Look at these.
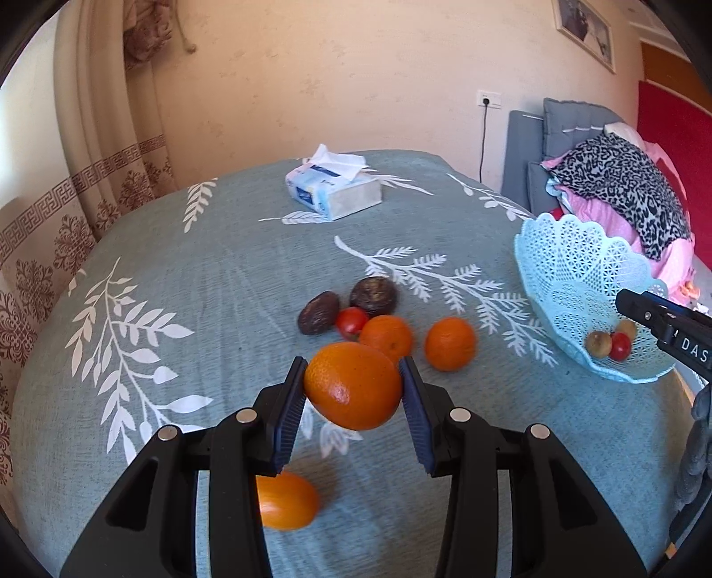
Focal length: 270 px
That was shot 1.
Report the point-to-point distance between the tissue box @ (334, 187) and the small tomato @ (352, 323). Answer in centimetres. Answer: 20.5
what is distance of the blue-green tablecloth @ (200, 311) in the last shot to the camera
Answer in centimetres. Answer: 24.7
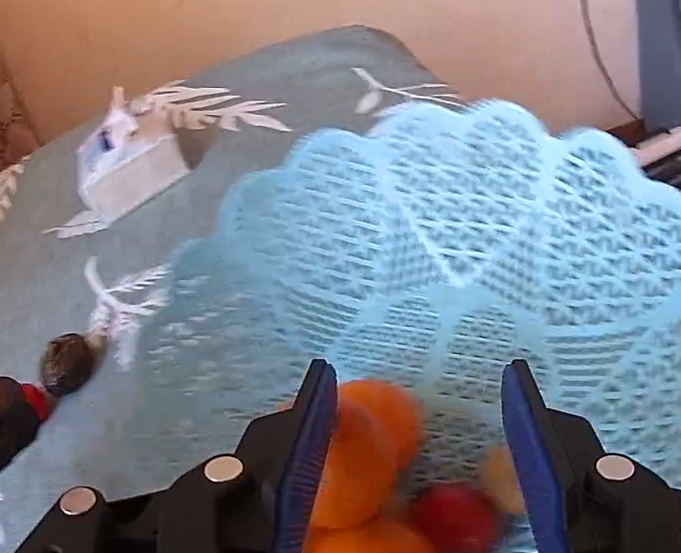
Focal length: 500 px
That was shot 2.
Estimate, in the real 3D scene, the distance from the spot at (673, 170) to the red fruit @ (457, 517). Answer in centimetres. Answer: 129.0
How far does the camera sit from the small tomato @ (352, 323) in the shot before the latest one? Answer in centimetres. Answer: 20.8
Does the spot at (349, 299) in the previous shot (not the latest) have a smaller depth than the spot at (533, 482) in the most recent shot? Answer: no
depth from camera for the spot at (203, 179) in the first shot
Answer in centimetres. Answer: 95.3
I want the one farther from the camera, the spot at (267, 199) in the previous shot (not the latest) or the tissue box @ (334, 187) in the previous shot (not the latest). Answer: spot at (267, 199) in the previous shot (not the latest)
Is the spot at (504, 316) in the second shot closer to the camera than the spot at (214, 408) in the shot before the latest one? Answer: no
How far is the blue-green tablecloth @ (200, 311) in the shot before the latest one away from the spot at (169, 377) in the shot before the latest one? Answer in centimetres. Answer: 7.8
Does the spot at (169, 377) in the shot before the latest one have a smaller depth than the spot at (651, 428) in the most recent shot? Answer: no
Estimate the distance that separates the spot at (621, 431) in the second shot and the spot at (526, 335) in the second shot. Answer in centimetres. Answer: 6.4
